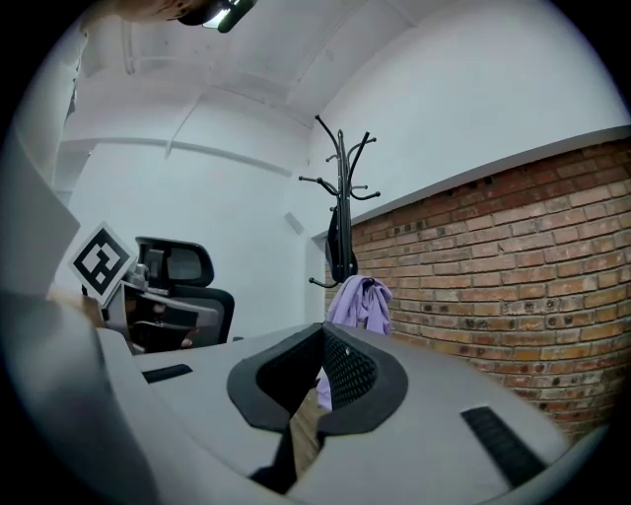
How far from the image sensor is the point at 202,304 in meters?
0.425

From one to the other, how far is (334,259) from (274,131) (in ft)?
5.754

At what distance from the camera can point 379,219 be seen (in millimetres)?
896

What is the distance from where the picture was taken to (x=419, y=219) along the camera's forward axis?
2.199ft

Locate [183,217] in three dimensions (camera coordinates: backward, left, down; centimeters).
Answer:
(-91.6, 107.3, -26.5)

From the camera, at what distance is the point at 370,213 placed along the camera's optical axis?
2.702 ft

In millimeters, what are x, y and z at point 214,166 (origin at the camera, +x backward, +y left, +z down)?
(-1078, 960, -774)

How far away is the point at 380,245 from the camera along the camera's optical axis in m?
0.871

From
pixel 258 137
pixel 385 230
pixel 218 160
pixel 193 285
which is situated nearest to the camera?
pixel 193 285

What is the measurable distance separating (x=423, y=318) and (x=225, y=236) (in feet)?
4.672

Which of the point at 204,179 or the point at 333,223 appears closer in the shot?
the point at 333,223

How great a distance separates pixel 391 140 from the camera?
0.675 m

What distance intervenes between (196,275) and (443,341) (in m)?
1.039

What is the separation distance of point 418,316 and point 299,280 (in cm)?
95.3

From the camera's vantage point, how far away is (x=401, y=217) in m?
0.760

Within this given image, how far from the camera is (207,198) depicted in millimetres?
1036

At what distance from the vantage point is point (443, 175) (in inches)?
17.98

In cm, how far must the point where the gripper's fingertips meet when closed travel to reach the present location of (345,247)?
40.8

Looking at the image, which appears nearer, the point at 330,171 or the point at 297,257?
the point at 330,171

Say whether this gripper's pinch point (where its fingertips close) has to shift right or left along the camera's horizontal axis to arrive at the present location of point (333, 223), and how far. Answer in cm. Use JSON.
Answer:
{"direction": "right", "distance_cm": 6.1}

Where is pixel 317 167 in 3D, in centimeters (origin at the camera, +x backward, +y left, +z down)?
(-138.2, 2.0, -84.7)

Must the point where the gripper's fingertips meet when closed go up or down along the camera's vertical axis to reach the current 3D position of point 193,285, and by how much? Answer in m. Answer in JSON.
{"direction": "down", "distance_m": 0.072}

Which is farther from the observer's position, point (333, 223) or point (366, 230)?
point (366, 230)

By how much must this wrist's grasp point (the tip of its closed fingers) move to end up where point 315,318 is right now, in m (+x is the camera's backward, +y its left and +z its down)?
(-1.120, 0.036, 0.530)

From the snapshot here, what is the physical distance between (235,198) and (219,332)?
1098mm

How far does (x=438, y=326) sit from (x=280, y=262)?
119.6cm

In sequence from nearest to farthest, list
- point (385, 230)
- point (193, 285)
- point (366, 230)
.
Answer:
point (193, 285) < point (385, 230) < point (366, 230)
